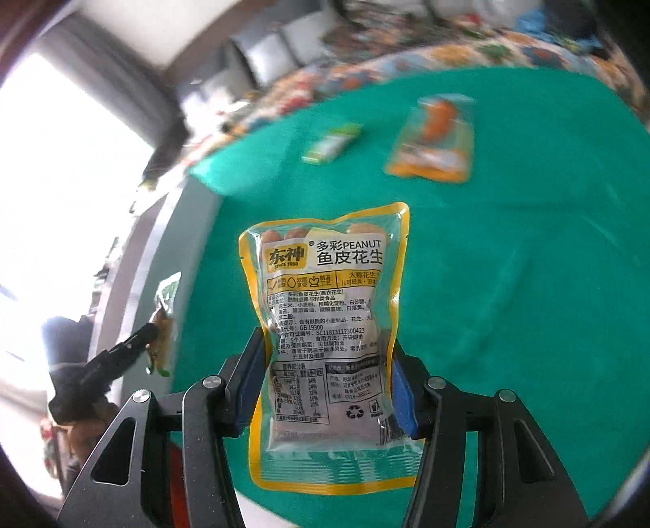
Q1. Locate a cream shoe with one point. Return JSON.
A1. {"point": null}

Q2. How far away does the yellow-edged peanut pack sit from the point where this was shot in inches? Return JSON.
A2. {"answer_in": 4.4}

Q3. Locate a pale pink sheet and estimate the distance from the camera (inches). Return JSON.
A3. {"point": null, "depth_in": null}

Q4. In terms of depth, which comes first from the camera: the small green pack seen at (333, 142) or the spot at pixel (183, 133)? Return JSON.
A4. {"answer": "small green pack seen at (333, 142)"}

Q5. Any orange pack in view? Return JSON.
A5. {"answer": true}

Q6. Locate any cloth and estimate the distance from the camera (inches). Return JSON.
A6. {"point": [508, 284], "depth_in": 6.8}

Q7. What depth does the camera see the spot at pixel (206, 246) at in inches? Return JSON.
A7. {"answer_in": 18.0}

